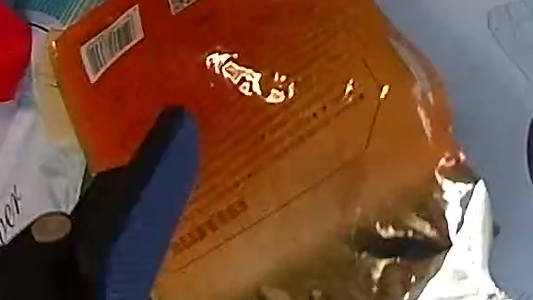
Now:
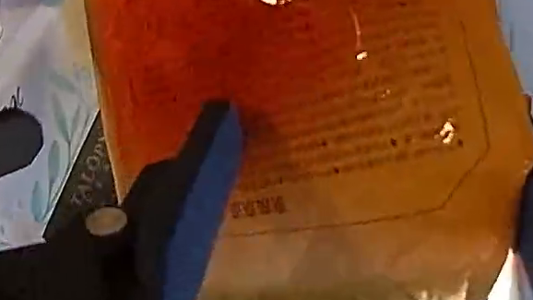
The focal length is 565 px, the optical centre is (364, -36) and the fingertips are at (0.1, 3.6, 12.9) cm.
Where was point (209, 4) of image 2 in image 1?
[158, 66]
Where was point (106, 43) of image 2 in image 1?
[84, 126]
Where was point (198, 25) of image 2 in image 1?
[154, 85]
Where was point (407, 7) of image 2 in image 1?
[301, 20]
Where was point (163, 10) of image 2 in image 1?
[125, 84]
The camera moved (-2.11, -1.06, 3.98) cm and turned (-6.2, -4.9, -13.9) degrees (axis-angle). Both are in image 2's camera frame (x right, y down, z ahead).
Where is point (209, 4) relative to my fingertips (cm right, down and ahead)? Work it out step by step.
Match in image 1: (158, 66)
Lens distortion: large, but it mostly cancels out here
Corrected for the turn = (158, 66) rotated by (6.2, 4.9, 13.9) degrees = (202, -42)
Disparity in y = -42 - 4 = -46 px
Pixels from centre = -42 - (-36) = -6 px
Depth = (focal length * move down - pixels from centre * move ahead) / disparity = (565 * (-1.06) - (-6) * 3.98) / (-46) = (-598.9 - (-23.88)) / (-46) = -575.02 / (-46) = 12.5 cm
Right of the camera = (x - centre x) * depth / focal length = (209 - 364) * 12.5 / 565 = -3.4 cm
Down from the camera = (y - centre y) * depth / focal length = (4 - (-36)) * 12.5 / 565 = 0.9 cm
From the fingertips = (right, down, depth) - fingertips = (-3.4, 0.9, 12.5) - (0.1, 3.6, 12.9) = (-3.5, -2.7, -0.4) cm
Between the fingers? no
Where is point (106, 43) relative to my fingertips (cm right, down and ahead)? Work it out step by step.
Match in image 1: (84, 126)
Lens distortion: too large to triangulate
Estimated depth ≈ 13.5 cm
Right of the camera ≈ -6.7 cm
Down from the camera ≈ 2.1 cm
From the fingertips = (right, down, depth) - fingertips = (-6.7, 2.1, 13.5) - (0.1, 3.6, 12.9) = (-6.8, -1.5, 0.6) cm
Between the fingers? no
